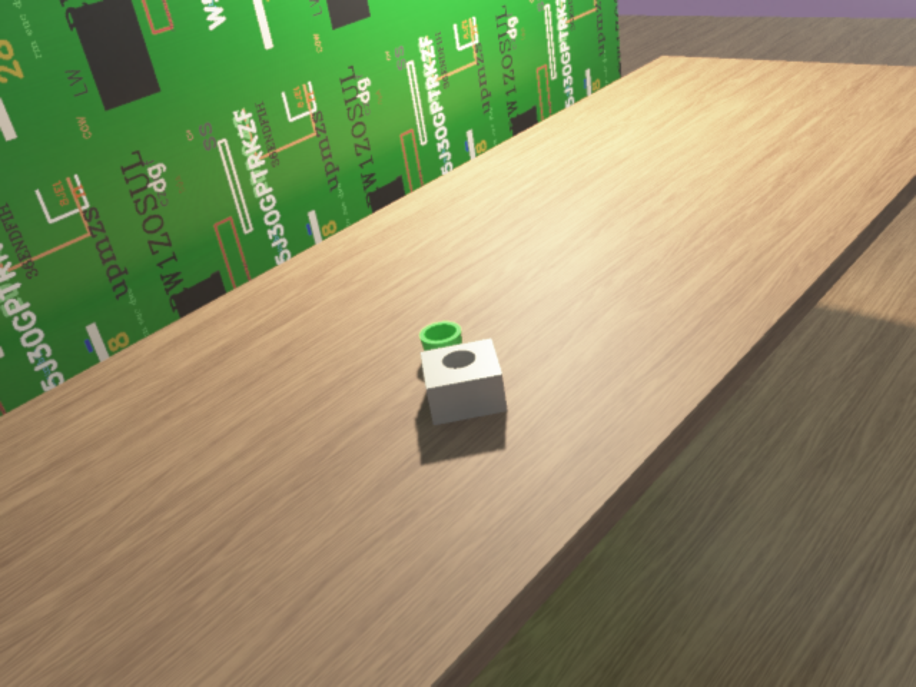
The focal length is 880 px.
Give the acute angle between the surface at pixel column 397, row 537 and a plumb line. 90 deg
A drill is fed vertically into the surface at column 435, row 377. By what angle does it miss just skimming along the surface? 90 deg
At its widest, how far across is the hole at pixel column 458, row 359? 0.03 m
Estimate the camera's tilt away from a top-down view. 59 deg
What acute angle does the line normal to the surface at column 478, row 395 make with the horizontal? 0 deg
